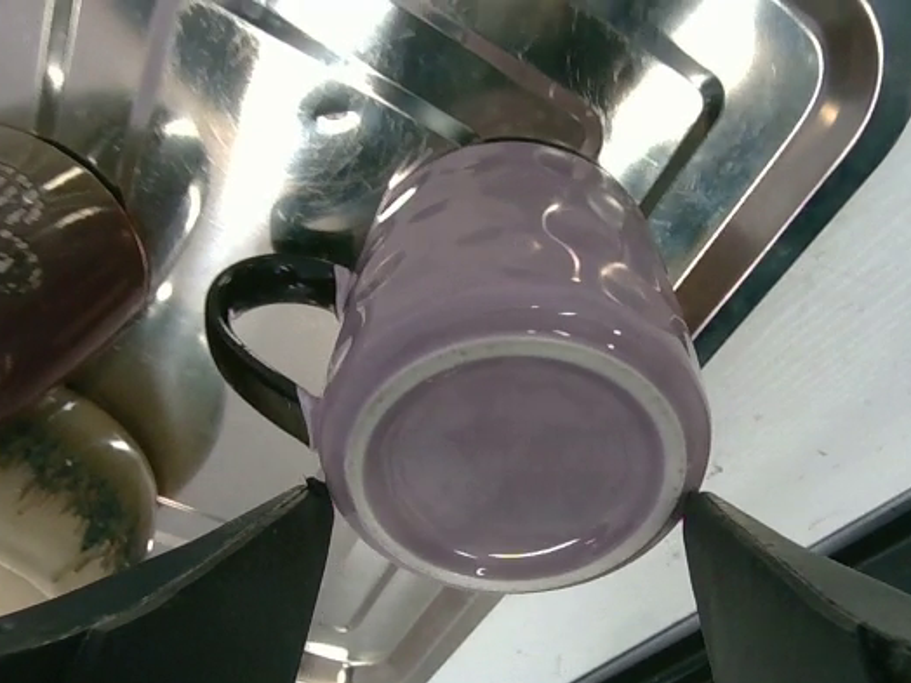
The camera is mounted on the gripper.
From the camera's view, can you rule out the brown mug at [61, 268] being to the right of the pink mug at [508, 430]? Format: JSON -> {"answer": "yes"}
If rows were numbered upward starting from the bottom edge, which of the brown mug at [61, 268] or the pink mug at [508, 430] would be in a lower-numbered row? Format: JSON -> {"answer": "the pink mug"}
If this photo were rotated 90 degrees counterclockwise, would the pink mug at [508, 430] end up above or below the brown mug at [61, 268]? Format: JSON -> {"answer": "above"}
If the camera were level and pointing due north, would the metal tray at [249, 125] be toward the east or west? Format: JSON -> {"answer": "west"}
